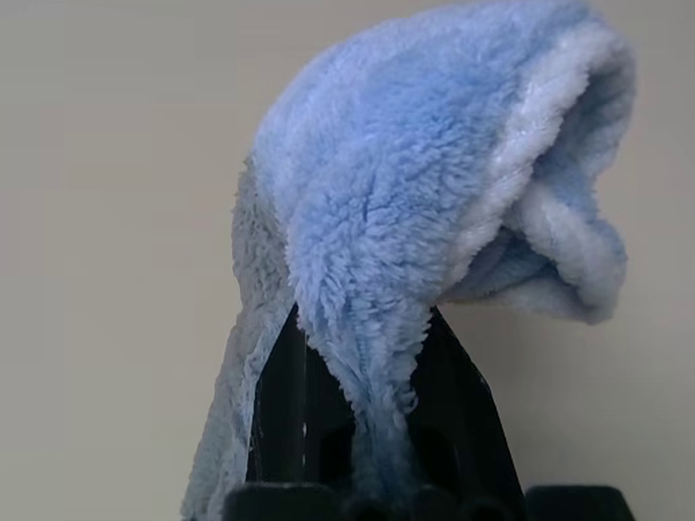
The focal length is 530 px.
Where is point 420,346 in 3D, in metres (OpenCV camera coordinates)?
(0.012, 0.014, 0.088)

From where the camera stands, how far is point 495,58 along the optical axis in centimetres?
7.9

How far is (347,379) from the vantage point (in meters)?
0.08

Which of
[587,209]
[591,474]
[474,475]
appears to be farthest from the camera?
[591,474]

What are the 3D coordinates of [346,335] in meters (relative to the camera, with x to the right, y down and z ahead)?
(0.000, 0.012, 0.083)

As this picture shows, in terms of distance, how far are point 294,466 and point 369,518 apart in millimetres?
14

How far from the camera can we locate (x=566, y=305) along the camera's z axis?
106 millimetres

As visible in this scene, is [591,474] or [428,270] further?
[591,474]

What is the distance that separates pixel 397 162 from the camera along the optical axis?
80mm

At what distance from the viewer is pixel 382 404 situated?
8.0 cm

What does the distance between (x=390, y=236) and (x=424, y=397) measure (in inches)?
0.99

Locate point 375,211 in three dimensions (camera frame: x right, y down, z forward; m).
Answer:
(0.004, -0.007, 0.080)

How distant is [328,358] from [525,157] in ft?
0.14

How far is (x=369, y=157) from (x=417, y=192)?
0.40 inches

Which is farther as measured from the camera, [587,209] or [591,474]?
[591,474]

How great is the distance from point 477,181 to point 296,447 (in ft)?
0.15

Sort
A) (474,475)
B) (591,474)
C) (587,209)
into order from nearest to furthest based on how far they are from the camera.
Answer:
1. (474,475)
2. (587,209)
3. (591,474)

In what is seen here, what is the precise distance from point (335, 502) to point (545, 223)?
60 millimetres

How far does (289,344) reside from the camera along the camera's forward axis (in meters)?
0.09

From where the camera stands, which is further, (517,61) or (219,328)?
(219,328)

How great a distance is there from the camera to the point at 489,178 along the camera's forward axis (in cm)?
7.9

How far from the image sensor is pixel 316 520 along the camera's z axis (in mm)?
60

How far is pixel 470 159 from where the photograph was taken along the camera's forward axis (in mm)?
78
